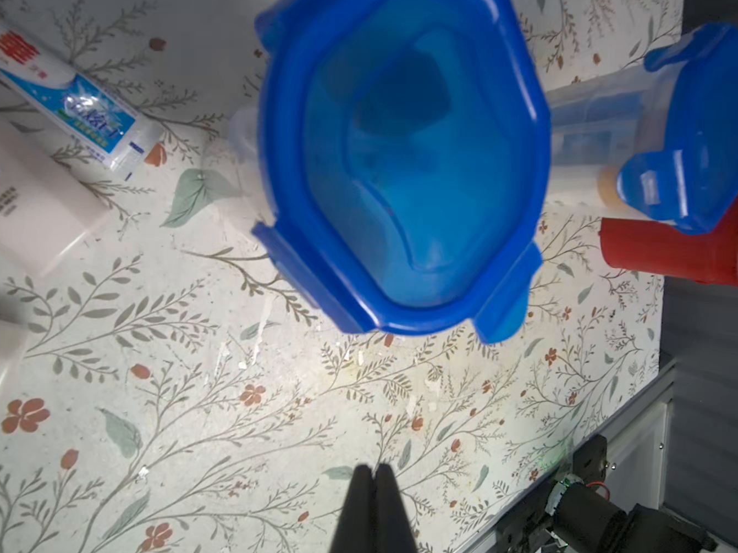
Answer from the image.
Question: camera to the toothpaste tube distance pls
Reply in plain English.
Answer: Relative to the camera, the toothpaste tube sits at a depth of 167 millimetres.

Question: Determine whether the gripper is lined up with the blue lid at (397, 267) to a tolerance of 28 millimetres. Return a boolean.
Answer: False

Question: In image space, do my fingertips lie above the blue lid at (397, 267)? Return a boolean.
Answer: False.

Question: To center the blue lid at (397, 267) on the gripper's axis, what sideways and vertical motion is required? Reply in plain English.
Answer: To line the gripper up with the blue lid at (397, 267) in its own frame, it should move 7 millimetres right and 48 millimetres up.

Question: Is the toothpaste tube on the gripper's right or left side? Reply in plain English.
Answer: To reach the toothpaste tube, the hand has to go left.

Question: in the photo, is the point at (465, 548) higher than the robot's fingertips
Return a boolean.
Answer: False.

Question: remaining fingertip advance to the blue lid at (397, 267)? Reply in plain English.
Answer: Only counting the approach direction, the blue lid at (397, 267) is forward of the fingertip plane by 20 millimetres.

